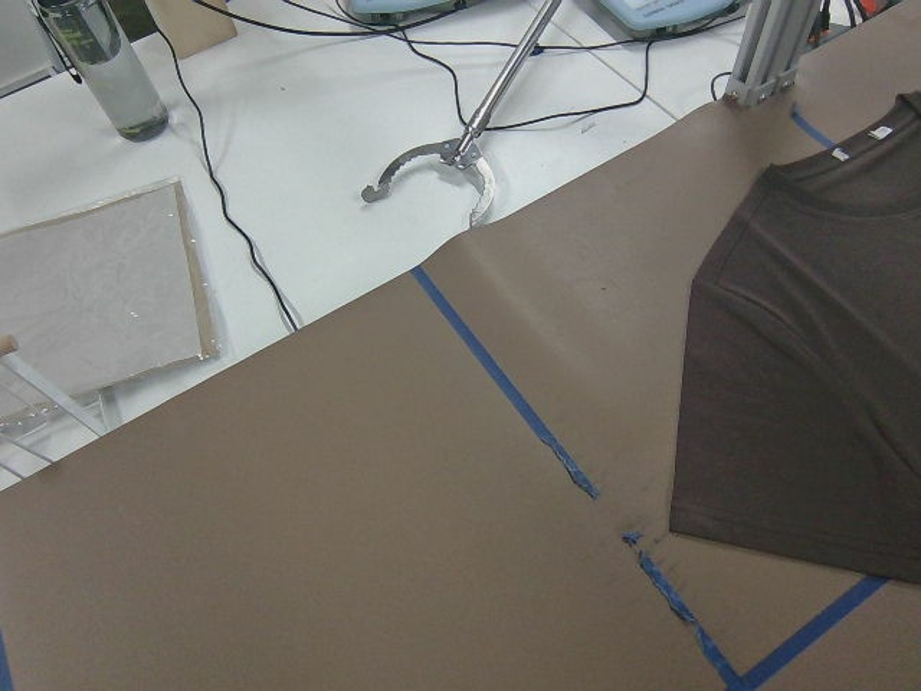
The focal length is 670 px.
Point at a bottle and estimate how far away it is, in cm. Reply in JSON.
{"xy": [84, 28], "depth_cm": 73.1}
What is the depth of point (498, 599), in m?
0.45
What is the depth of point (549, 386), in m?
0.53
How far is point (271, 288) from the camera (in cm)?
73.2
